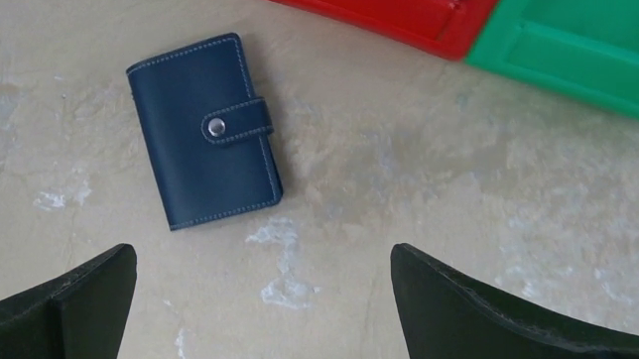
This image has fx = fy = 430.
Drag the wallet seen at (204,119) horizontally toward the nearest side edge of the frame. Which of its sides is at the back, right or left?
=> Right.
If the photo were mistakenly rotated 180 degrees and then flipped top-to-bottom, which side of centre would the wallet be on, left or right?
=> Right.
